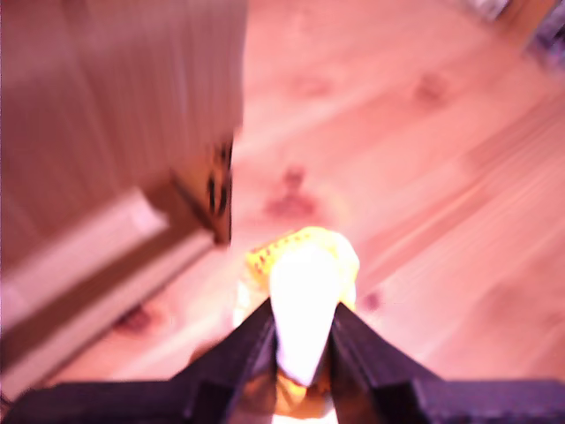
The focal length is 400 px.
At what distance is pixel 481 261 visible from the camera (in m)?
0.278

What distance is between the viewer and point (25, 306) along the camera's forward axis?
0.684ft

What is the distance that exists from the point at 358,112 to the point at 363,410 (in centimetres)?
29.5

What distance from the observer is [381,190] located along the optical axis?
29.9 centimetres

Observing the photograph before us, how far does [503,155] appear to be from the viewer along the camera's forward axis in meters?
0.335

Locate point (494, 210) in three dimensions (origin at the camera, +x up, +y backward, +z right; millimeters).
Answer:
(4, -303, 159)

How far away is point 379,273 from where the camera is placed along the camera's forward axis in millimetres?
263

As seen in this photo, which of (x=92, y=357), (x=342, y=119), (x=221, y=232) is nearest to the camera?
(x=92, y=357)

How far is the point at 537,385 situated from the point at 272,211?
22.9 cm

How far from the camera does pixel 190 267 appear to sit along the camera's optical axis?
0.247 m

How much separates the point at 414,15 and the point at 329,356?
1.411ft

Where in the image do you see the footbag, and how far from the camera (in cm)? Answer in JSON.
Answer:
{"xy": [305, 304], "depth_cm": 9.5}

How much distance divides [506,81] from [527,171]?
4.47 inches

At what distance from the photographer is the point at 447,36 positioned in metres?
0.417

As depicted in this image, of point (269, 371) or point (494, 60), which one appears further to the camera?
point (494, 60)

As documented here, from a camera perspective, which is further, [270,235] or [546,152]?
[546,152]

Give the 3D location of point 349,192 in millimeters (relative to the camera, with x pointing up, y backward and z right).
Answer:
(17, -295, 47)

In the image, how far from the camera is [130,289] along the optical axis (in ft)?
0.730
